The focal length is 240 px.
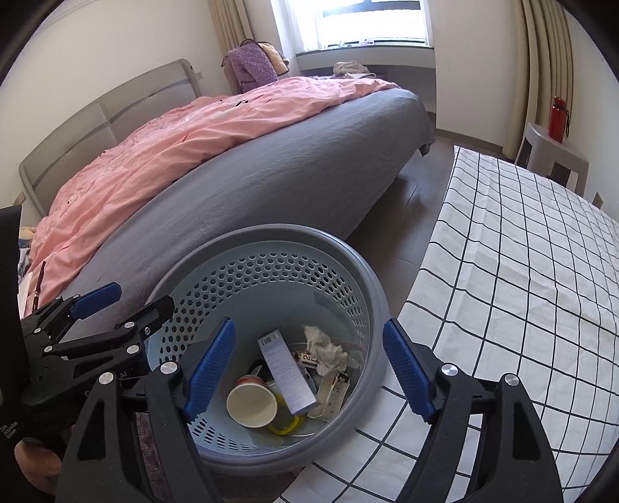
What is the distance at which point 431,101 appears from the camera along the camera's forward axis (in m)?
1.601

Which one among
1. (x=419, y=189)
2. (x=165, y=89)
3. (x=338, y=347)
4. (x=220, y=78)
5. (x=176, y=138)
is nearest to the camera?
(x=338, y=347)

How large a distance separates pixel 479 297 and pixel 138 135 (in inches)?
83.72

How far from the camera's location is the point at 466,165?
1.079 feet

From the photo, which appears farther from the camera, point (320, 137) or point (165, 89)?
point (165, 89)

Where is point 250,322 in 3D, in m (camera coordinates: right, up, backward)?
(-0.097, -0.104, -0.371)

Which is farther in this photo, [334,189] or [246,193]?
[334,189]

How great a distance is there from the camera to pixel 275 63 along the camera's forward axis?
4.499 ft

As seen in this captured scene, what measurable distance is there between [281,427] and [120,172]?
0.684m

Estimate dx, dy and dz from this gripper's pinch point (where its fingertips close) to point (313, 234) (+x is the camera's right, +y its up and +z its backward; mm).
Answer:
(3, 63, -128)

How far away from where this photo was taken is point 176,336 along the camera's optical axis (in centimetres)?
25.9

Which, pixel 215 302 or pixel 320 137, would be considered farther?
pixel 320 137

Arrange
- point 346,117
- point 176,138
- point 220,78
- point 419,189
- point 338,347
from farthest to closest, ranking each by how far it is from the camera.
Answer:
point 220,78 → point 419,189 → point 346,117 → point 176,138 → point 338,347

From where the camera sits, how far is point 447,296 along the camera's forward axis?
19.6cm

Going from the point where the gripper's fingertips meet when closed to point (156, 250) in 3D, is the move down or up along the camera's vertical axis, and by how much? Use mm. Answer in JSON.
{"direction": "up", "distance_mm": 49}

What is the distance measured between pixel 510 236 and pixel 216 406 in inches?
18.39

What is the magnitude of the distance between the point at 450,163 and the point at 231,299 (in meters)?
1.543

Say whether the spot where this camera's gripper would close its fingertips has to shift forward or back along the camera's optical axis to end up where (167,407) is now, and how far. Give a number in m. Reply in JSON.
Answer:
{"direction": "back", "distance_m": 0.078}

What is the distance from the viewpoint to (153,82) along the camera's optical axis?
132.7cm

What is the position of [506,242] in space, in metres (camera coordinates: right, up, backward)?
(0.246, 0.021, -0.222)

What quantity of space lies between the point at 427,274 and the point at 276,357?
10.53 inches

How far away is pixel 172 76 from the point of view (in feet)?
4.714

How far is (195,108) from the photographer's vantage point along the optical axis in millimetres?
1418

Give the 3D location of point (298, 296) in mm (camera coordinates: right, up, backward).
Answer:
(-16, -55, -346)

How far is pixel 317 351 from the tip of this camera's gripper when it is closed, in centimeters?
25.4

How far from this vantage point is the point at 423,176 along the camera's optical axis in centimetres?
119.1

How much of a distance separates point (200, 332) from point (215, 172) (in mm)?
280
